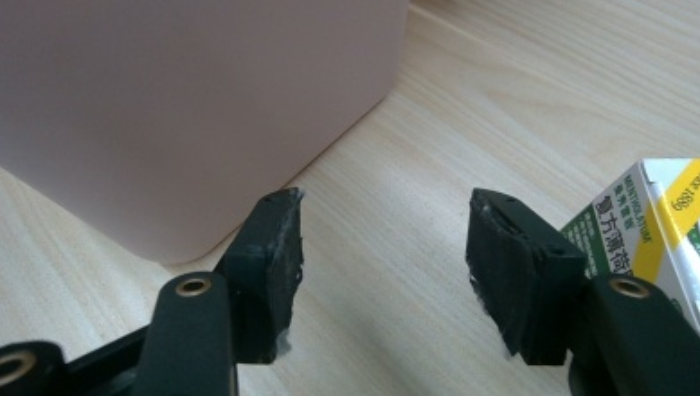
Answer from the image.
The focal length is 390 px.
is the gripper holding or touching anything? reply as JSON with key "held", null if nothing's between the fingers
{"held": null}

Order the point at (378, 47) and the small carton at pixel (664, 224) by distance to the camera: which is closest?
The small carton at pixel (664, 224)

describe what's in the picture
Two black gripper fingers are open over a light wood-grain surface, with a large pinkish container at upper left and a small printed carton at right.

the pink box at pixel (175, 96) vs the point at (0, 328), which is further away
The point at (0, 328)

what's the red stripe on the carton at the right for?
The stripe is yellow, not red.

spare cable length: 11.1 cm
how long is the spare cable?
11.1 cm

